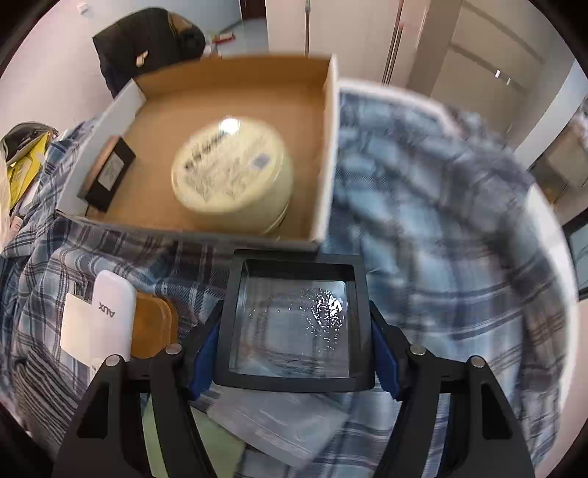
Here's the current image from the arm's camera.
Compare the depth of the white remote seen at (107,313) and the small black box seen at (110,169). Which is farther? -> The small black box.
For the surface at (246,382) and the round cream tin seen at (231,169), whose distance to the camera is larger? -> The round cream tin seen at (231,169).
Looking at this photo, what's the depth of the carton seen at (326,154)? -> Roughly 0.124 m.
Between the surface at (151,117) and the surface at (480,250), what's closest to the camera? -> The surface at (480,250).
